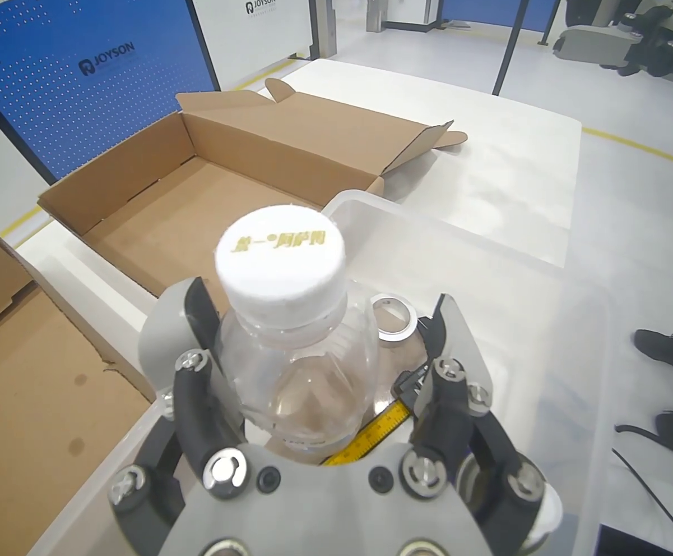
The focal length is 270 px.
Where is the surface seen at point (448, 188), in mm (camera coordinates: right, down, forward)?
(150, -121, 369)

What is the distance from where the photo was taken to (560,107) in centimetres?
217.4

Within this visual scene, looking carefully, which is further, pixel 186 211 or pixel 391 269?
pixel 186 211

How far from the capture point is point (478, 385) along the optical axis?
8.6cm

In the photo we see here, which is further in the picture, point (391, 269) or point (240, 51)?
point (240, 51)

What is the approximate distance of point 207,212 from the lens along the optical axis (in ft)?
1.12

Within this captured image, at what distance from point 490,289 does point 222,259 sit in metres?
0.20

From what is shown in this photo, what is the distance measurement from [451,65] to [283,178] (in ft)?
10.76

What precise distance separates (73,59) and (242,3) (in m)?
1.40

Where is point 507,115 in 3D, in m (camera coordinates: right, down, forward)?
(0.313, -0.297, 0.494)

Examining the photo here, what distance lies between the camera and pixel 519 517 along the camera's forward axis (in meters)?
0.06

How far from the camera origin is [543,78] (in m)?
2.54

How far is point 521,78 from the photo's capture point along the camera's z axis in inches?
99.00

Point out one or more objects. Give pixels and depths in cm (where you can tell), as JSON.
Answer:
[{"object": "metal ring", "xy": [395, 316]}, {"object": "clear bottle", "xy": [298, 368]}, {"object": "yellow tape measure", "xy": [377, 429], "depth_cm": 19.2}]

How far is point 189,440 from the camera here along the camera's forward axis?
6.7 centimetres

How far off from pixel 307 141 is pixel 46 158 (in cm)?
220.8

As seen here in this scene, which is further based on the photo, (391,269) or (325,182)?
(325,182)

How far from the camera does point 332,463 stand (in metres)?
0.18
